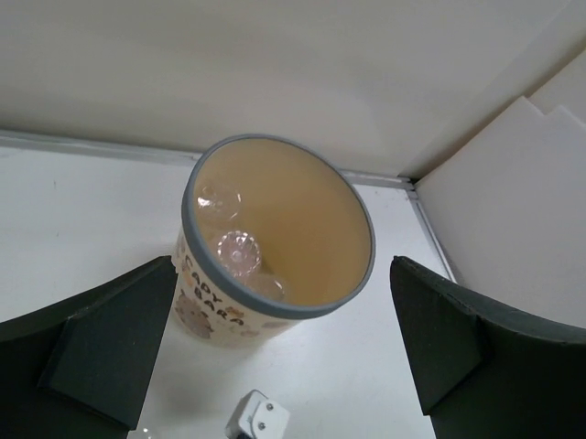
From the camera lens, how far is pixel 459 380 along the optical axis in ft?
0.294

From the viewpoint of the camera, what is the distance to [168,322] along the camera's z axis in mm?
533

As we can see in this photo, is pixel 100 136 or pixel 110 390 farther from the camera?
pixel 100 136

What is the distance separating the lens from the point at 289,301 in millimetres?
593

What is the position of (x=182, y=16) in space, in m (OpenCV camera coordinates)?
(-0.159, -0.293, 0.500)

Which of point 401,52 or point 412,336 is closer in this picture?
point 412,336

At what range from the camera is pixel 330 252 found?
50.8 centimetres

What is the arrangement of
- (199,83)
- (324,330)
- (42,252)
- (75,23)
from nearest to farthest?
(75,23)
(42,252)
(199,83)
(324,330)

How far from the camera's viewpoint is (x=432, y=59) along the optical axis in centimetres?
67.6

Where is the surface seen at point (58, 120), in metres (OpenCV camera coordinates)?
(-0.399, -0.176, 0.596)

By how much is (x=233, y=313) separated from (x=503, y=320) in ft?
1.140

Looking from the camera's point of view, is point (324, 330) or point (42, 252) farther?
point (324, 330)

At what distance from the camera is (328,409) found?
57.0 cm

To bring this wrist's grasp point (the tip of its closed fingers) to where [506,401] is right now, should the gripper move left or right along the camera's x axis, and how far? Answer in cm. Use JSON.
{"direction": "right", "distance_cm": 4.8}

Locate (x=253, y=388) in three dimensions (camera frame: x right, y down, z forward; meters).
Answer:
(-0.064, 0.247, 0.537)

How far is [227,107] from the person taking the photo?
659mm

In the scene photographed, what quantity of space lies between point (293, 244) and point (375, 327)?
25.8 centimetres

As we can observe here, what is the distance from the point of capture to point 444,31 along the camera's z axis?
2.050 feet

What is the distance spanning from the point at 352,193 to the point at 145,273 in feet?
1.282

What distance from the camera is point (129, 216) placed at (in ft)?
1.940

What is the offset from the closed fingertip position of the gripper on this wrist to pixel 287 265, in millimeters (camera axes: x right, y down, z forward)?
(-9, 53, 459)

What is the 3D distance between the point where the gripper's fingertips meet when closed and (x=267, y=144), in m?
0.346

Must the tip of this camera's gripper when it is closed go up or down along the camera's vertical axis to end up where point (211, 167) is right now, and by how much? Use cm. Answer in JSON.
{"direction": "up", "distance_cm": 8.4}

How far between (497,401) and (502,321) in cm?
1.7

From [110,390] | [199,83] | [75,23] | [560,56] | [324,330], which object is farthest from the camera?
[560,56]

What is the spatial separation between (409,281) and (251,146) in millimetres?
370

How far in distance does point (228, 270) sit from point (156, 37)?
375mm
